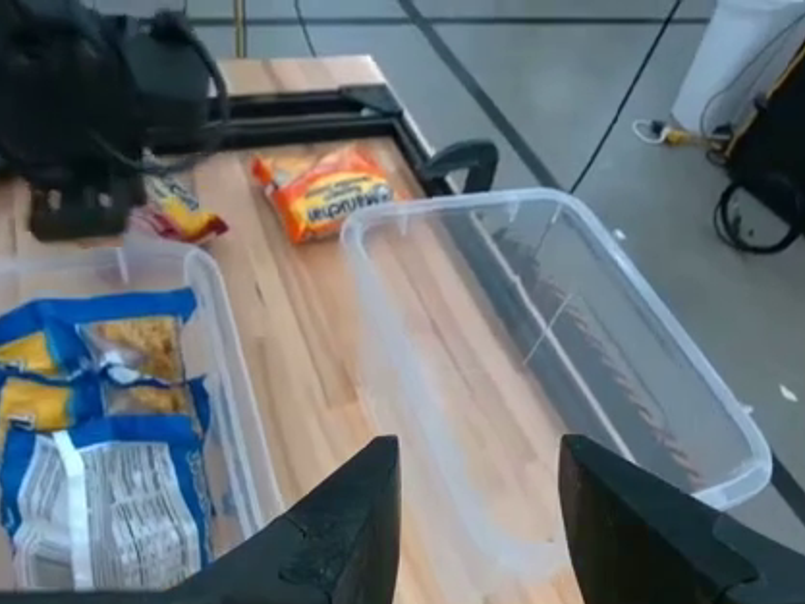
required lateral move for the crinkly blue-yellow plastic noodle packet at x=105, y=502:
Left
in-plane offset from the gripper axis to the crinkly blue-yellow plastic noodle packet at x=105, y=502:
Left: 0.175 metres, down: 0.128 metres
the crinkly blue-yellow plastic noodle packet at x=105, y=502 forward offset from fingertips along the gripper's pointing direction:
0.175 metres
